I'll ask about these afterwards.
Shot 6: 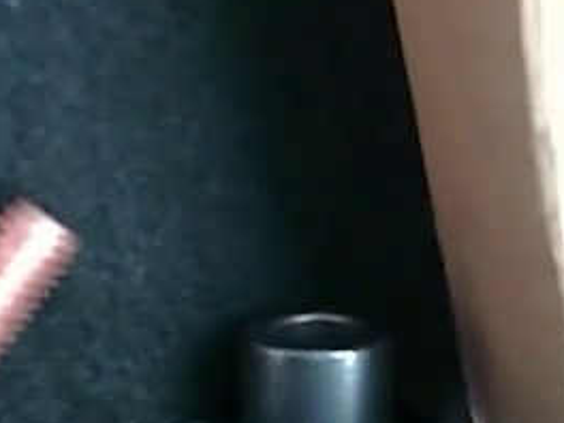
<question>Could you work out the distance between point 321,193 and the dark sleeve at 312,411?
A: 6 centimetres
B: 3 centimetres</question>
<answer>B</answer>
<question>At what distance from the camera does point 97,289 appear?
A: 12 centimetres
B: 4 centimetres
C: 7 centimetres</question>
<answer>A</answer>
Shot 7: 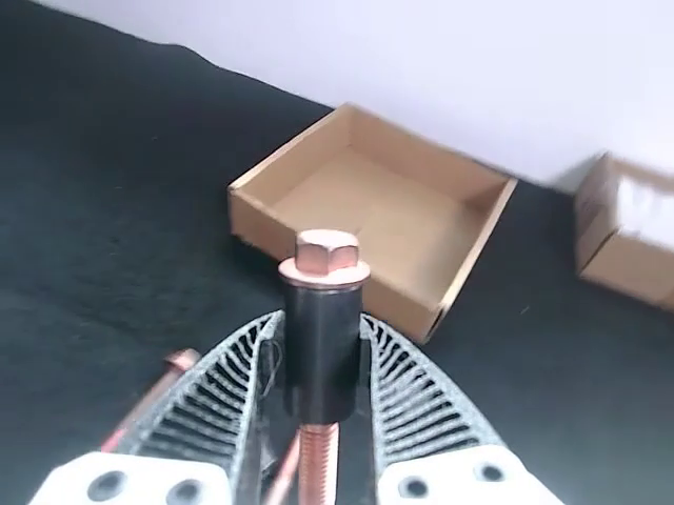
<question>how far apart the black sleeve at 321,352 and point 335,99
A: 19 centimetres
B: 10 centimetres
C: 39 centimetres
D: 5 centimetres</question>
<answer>C</answer>
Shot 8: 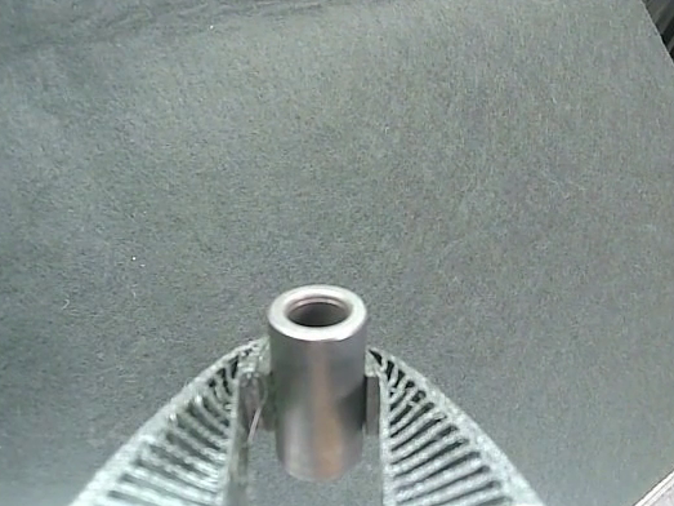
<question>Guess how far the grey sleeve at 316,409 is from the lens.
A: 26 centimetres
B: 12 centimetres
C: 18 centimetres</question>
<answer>B</answer>
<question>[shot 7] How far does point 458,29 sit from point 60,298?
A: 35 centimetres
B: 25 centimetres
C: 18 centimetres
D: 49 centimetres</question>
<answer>A</answer>
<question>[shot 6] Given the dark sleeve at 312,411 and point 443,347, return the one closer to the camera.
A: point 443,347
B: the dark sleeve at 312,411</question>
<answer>B</answer>
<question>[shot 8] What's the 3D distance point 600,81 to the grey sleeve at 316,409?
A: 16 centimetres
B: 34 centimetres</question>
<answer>B</answer>
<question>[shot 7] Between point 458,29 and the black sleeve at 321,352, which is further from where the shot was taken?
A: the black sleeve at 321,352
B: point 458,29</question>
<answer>B</answer>
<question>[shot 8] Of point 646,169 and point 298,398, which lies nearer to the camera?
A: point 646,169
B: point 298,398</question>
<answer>B</answer>
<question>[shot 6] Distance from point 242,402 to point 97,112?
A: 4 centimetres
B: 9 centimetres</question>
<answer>A</answer>
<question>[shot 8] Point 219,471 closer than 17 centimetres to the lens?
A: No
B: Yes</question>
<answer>B</answer>
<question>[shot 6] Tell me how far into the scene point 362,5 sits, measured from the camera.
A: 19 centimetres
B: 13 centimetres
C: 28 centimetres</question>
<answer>B</answer>
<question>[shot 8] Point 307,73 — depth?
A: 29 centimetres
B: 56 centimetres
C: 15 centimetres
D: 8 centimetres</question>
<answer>A</answer>
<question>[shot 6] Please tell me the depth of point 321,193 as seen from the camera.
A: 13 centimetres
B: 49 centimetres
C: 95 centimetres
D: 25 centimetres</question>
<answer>A</answer>
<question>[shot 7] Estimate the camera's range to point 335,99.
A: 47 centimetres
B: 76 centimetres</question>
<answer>A</answer>
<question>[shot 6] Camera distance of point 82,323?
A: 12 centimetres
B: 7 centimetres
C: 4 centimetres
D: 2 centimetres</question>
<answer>A</answer>
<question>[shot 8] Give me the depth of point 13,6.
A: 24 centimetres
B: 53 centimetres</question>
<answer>A</answer>
